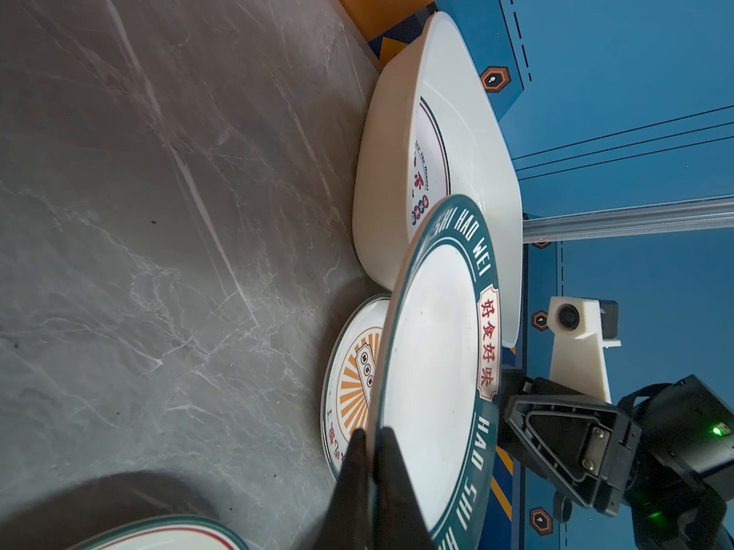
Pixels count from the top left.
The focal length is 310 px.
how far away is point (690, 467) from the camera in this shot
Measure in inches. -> The range from the camera to point (690, 467) is 9.0 in.
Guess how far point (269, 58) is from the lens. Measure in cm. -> The distance between the lens and point (269, 58) is 26.5 cm.
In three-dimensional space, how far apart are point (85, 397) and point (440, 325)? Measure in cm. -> Taking depth into account, point (85, 397) and point (440, 325) are 19.4 cm apart.
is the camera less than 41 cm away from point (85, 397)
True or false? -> true
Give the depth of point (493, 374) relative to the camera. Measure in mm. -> The camera sees point (493, 374) at a depth of 217 mm.
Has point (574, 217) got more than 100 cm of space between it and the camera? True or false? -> false
